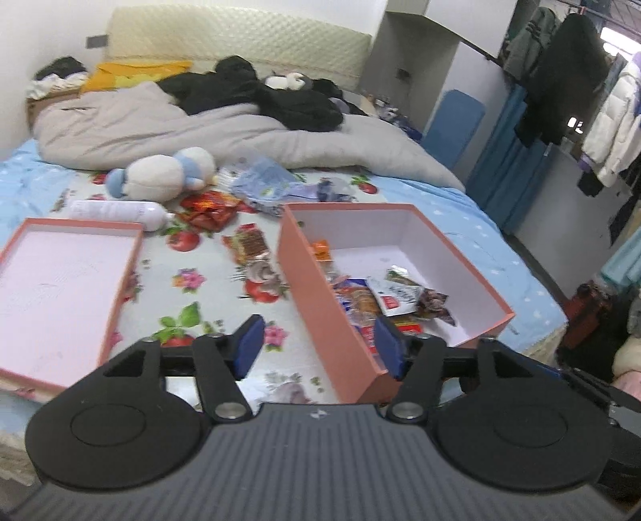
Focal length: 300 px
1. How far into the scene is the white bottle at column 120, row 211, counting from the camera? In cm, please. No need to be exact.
about 49 cm
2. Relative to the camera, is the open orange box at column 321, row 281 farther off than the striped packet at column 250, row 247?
no
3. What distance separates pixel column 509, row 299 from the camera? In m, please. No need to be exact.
about 0.67 m
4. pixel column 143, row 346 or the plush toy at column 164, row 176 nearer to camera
pixel column 143, row 346
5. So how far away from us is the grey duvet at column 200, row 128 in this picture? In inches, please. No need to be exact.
about 29 in
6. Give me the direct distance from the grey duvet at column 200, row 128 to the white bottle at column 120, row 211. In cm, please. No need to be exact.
about 37 cm
